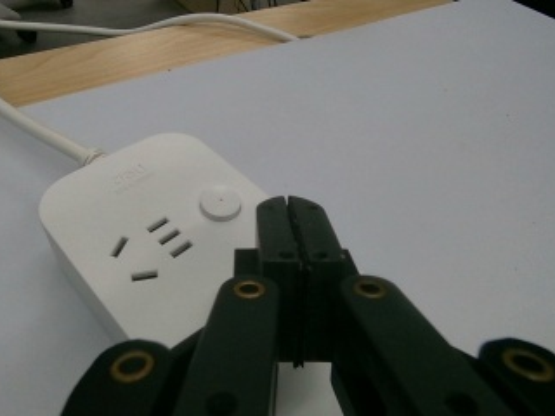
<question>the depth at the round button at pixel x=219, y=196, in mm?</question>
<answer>~132 millimetres</answer>
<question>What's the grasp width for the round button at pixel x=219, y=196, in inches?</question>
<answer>~0.5 inches</answer>
